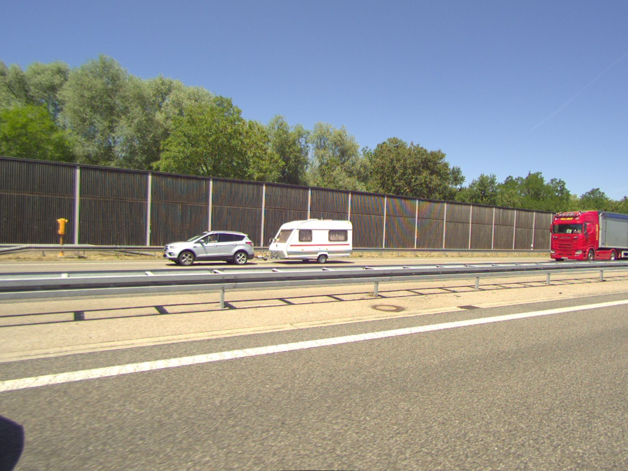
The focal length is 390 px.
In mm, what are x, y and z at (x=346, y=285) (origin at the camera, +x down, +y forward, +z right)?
(1332, 10793, 901)

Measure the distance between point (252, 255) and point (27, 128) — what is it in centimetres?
1496

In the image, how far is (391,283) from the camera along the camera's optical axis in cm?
1134

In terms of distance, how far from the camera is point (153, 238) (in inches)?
1013

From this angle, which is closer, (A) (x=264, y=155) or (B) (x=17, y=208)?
(B) (x=17, y=208)

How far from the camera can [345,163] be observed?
46162 millimetres

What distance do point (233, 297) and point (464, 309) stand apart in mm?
4919

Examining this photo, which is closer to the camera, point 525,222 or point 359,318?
point 359,318

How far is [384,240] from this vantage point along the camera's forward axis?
35793 mm

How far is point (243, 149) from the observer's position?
3050cm

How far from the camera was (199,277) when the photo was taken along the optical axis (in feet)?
24.1

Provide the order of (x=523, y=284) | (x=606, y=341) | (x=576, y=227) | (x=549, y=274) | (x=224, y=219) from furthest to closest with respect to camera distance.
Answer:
(x=576, y=227), (x=224, y=219), (x=549, y=274), (x=523, y=284), (x=606, y=341)

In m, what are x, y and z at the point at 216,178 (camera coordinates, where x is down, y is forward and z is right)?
(-3.90, 27.67, -6.91)

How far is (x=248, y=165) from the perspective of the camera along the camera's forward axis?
1192 inches

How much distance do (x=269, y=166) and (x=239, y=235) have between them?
1625 centimetres

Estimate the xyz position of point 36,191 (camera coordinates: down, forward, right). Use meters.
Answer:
(-2.44, 22.50, -15.96)

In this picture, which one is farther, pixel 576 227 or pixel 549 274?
pixel 576 227

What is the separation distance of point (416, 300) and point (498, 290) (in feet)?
11.2

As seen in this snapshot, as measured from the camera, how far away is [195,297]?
27.1ft

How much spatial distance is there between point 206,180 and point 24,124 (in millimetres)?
10747

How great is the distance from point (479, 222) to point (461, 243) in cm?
371

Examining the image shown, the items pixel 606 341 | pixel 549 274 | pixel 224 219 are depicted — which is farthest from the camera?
pixel 224 219

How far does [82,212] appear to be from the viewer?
77.6 ft
